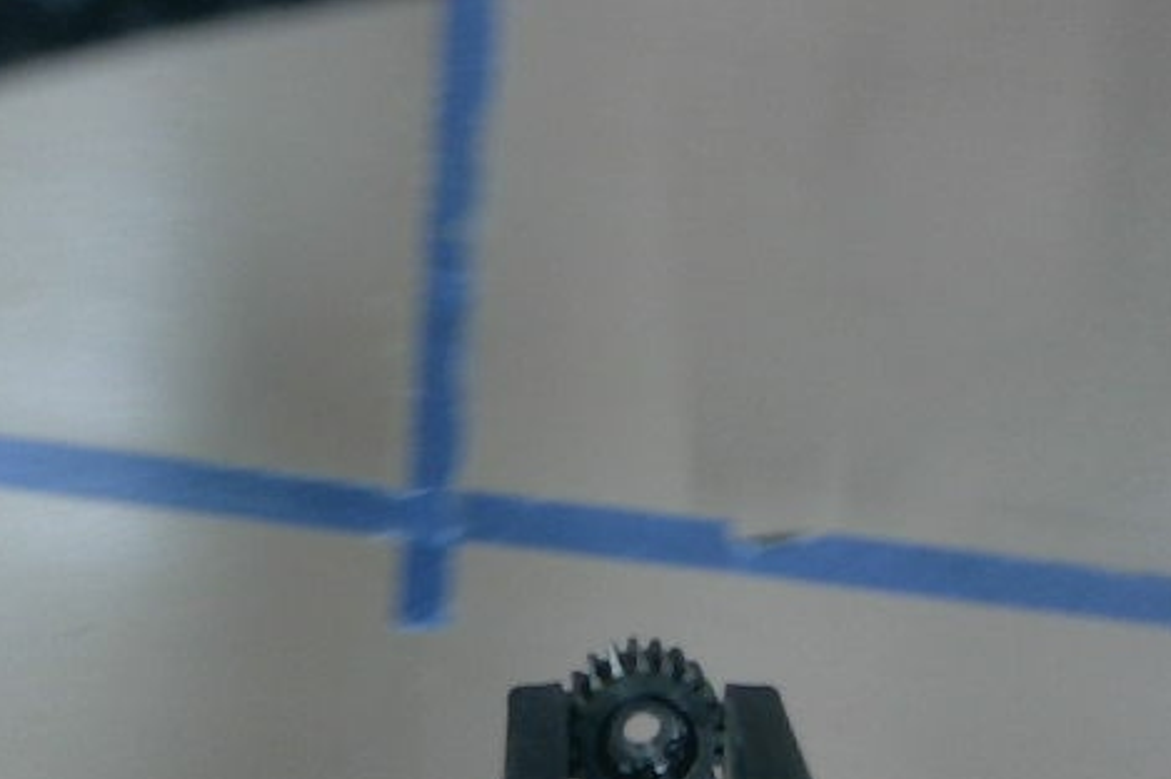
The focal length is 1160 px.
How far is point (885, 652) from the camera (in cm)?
21.6
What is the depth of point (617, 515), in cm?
21.3
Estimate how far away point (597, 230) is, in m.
0.20
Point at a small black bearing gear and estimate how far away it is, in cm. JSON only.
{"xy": [650, 717], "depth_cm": 14.8}
